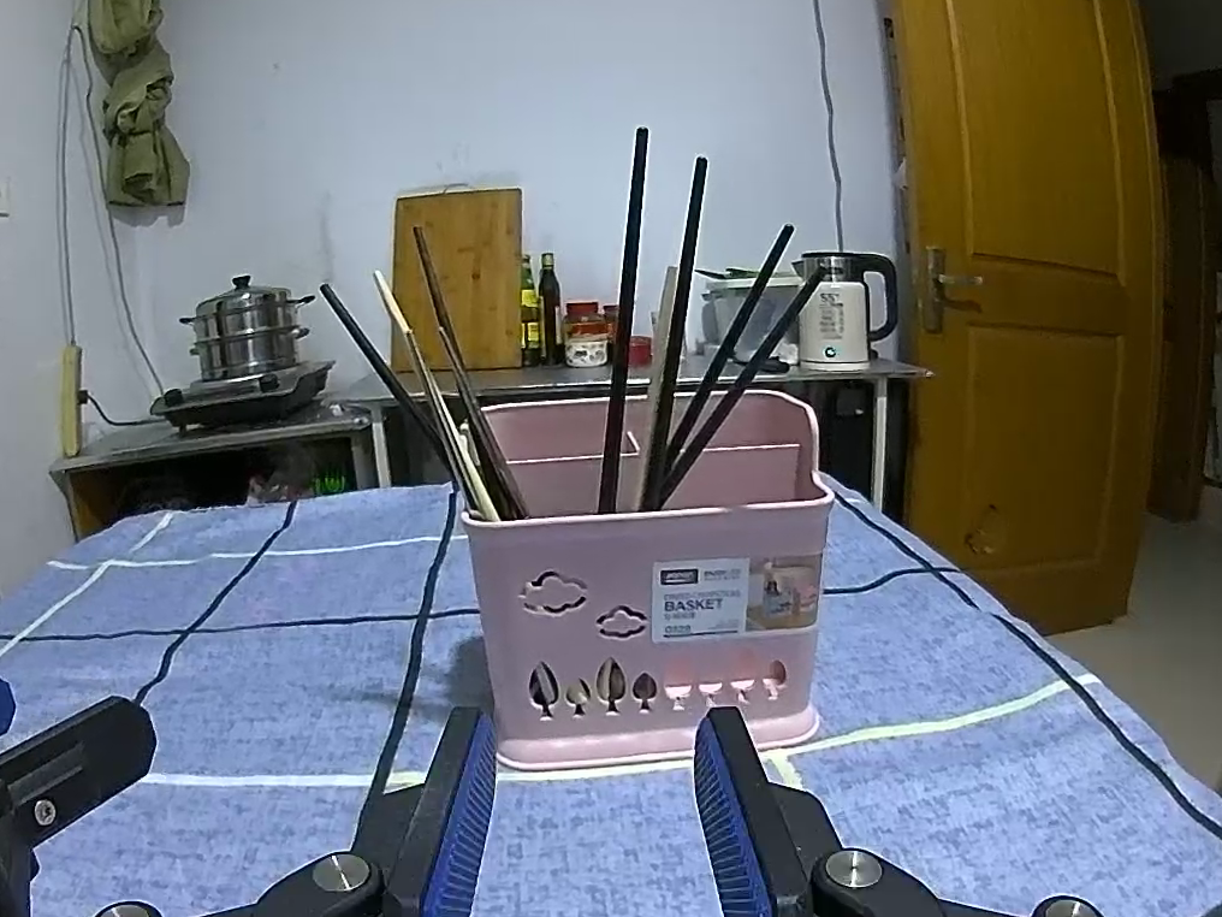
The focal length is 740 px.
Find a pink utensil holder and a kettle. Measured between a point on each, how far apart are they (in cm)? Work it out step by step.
Pink utensil holder: at (617, 627), depth ≈ 29.0 cm
Kettle: at (837, 333), depth ≈ 133.9 cm
Offset in the image plane ≈ 65.1 cm
Depth offset = 133.9 − 29.0 = 104.9 cm
Total distance = √(offset in the image plane² + depth offset²) = √(65.1² + 104.9²) = 123.5 cm
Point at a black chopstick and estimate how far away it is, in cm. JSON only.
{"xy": [690, 453], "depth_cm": 26.8}
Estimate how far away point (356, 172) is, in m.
1.584
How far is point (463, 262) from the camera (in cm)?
162.7
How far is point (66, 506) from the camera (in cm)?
130.6
